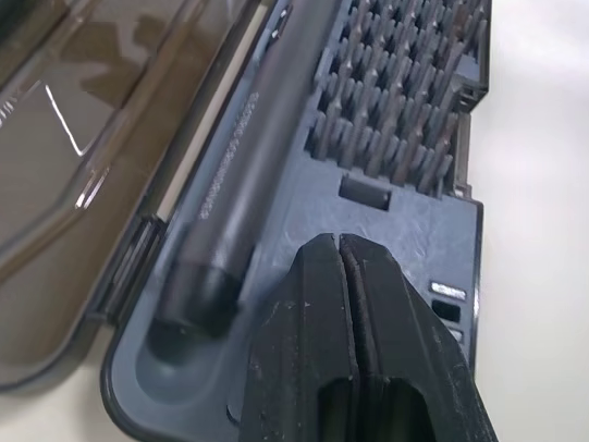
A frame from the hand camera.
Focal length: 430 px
Q1. Give the depth of the dark driver handle at pixel [262, 137] relative to the camera. Use millimetres.
A1. 111 millimeters

Q2. How far from the camera would you say the spot at pixel [124, 182] is? Use millimetres.
A2. 109 millimeters

Q3. Is the spot at pixel [308, 44] located more distant from the camera compared to the spot at pixel [76, 332]? (Y/N)
A3. Y

Q4. Now find how far the dark driver handle at pixel [262, 137] is from the spot at pixel [388, 212]. Use millimetres.
A4. 38 millimeters

Q5. Estimate how far the spot at pixel [76, 332] lies from the spot at pixel [58, 271] in the physical scene. Use millimetres.
A5. 15 millimeters

Q6. Range to the spot at pixel [388, 212]? Use millimetres.
A6. 114 millimeters

Q7. In terms of distance from the camera, does the spot at pixel [381, 249] exceed the spot at pixel [436, 322]? (Y/N)
A7. Y

